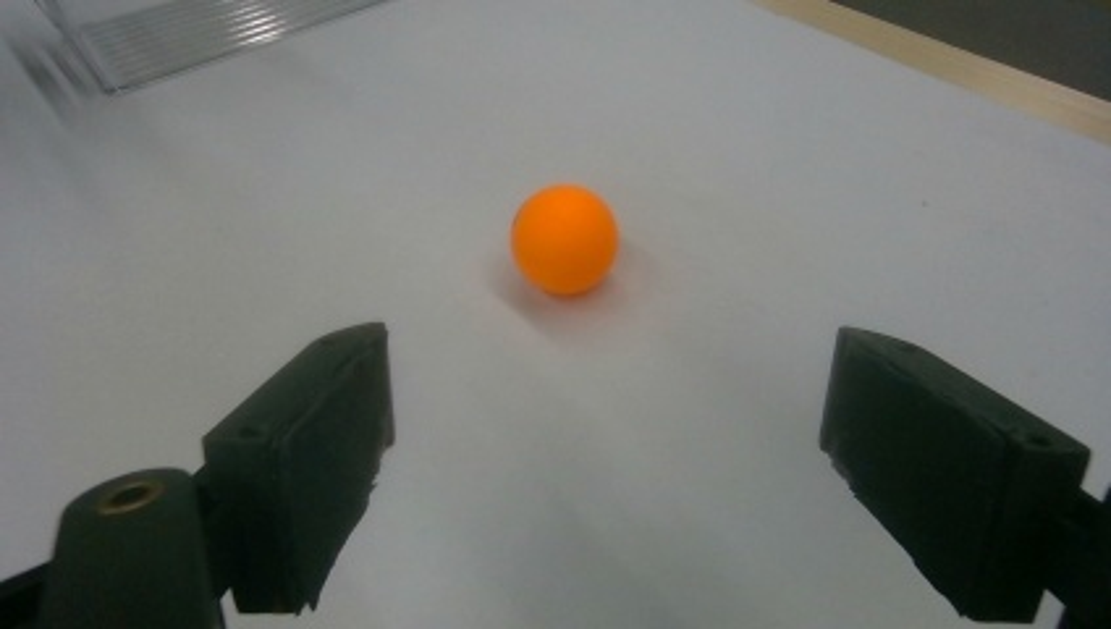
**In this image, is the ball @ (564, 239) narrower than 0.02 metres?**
Nope

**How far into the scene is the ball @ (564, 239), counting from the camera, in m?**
About 0.20 metres

